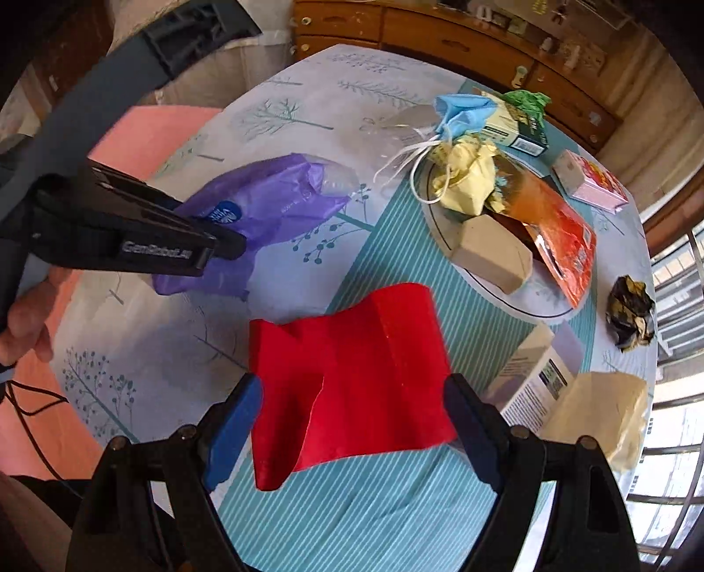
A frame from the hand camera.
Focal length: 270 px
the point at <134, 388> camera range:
0.145 m
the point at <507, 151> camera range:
0.245 m
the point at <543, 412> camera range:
0.123 m
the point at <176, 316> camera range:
0.165 m
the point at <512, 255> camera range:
0.167 m
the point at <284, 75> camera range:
0.278 m
